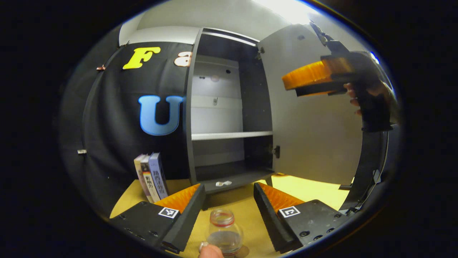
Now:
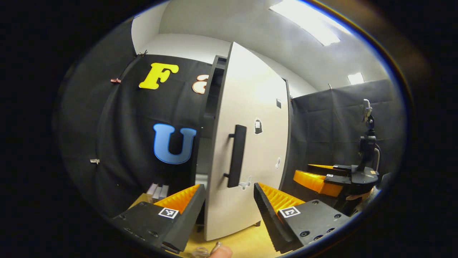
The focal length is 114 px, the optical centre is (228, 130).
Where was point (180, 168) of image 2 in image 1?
[168, 139]
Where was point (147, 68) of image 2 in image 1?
[130, 53]
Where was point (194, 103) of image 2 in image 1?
[178, 74]
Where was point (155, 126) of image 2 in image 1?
[140, 99]
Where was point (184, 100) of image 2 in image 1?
[167, 73]
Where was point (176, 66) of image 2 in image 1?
[158, 48]
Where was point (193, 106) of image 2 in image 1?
[177, 77]
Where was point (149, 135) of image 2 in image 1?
[135, 109]
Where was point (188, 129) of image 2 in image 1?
[174, 97]
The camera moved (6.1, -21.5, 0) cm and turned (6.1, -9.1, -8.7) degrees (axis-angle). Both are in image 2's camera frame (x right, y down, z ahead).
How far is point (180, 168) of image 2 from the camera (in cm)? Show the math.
Same point in image 1: (168, 139)
Lens distortion: too large to triangulate
Depth ≈ 71.7 cm
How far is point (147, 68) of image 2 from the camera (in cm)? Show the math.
Same point in image 1: (130, 53)
Lens distortion: too large to triangulate
Depth ≈ 67.4 cm
